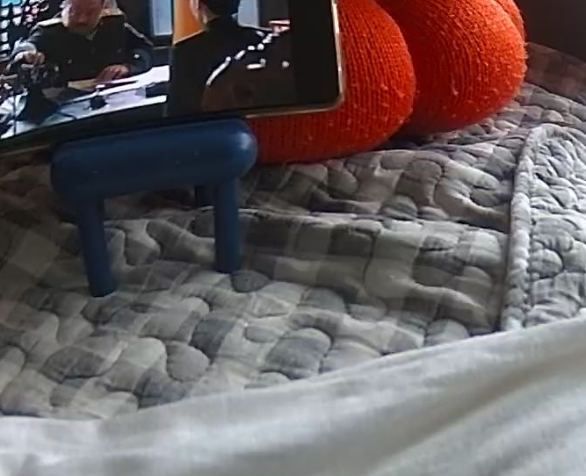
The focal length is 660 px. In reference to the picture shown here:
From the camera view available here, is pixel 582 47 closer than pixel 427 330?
No

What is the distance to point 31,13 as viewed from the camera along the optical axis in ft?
0.729

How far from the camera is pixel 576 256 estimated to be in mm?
234

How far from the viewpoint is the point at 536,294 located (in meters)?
0.220

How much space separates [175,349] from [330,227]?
8.0cm

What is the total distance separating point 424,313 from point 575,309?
5.5 cm

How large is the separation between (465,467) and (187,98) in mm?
161

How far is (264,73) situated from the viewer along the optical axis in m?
0.247

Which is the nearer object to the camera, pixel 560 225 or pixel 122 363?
pixel 122 363

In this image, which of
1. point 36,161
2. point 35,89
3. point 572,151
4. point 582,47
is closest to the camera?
point 35,89

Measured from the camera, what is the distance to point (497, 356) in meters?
0.191

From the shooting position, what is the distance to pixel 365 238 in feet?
0.832

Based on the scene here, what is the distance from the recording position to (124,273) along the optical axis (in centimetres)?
25.4

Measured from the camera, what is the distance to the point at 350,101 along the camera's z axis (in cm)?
30.1

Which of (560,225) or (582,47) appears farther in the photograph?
(582,47)

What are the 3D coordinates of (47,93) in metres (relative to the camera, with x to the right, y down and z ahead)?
(-0.090, -0.055, 0.225)

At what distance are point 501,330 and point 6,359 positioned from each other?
171 millimetres

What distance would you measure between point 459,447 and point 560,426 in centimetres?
3.0

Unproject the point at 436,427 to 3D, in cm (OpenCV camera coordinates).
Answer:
(3.9, 5.2, 17.3)

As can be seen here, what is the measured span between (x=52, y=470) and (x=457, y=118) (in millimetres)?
279

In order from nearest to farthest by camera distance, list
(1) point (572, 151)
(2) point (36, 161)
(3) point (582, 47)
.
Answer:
1. (2) point (36, 161)
2. (1) point (572, 151)
3. (3) point (582, 47)

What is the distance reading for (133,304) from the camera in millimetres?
240

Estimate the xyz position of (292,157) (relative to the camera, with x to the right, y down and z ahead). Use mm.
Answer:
(-1, -38, 309)
